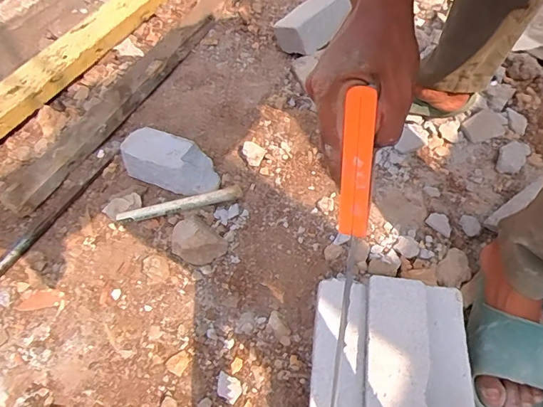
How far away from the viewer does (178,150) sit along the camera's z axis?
76.8cm

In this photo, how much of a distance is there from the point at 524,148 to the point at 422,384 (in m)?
0.552

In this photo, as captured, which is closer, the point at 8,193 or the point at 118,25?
the point at 8,193

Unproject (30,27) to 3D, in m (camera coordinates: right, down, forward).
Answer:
(-0.620, -0.455, 1.064)

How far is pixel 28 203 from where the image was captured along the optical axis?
79.9cm

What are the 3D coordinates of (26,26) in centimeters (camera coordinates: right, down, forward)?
(-62.7, -45.4, 105.7)

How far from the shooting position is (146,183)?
0.827 m

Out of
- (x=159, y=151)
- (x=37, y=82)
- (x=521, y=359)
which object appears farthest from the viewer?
(x=37, y=82)

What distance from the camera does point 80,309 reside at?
0.684m

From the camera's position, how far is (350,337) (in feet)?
1.819

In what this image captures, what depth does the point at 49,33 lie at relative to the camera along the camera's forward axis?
110.3 centimetres

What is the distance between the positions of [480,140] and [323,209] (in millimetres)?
364

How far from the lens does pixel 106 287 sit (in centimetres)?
70.6

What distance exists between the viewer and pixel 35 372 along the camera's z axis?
634 mm

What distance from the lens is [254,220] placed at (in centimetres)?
74.9

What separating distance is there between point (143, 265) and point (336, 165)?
1.633ft

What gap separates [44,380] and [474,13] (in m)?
0.851

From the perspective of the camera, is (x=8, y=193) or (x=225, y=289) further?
(x=8, y=193)

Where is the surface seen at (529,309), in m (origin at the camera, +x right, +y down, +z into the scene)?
(0.360, 0.148, 0.575)

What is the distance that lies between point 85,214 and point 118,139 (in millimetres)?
212

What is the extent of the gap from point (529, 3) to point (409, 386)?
56.5cm

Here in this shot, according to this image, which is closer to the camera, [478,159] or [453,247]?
[453,247]

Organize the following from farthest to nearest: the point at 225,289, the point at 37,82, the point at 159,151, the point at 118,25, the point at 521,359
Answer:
the point at 118,25, the point at 37,82, the point at 159,151, the point at 225,289, the point at 521,359
